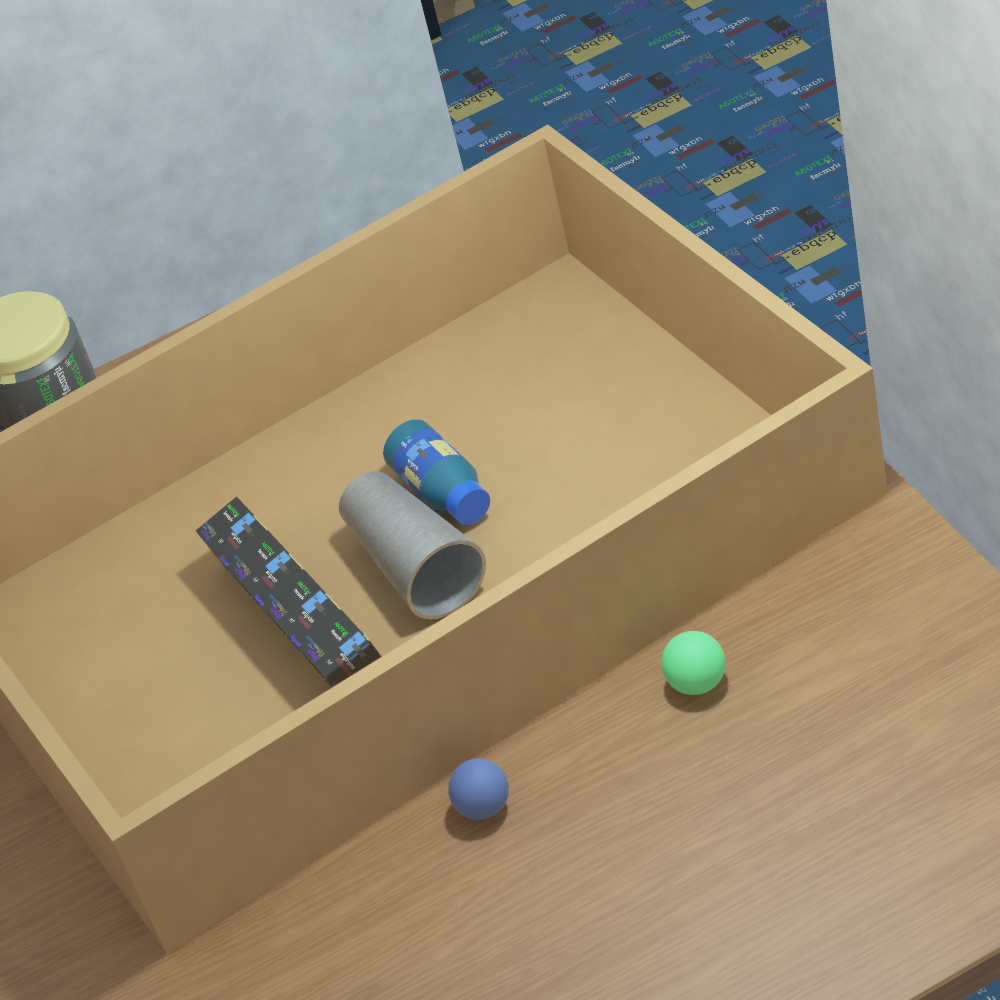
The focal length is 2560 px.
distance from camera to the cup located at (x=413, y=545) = 1.79 m
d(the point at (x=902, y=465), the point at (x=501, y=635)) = 1.02 m
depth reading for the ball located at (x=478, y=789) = 1.66 m
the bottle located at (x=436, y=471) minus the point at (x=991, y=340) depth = -0.40 m
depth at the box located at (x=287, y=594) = 1.79 m
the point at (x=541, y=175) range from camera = 2.02 m
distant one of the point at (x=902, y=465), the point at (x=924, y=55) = the point at (x=902, y=465)
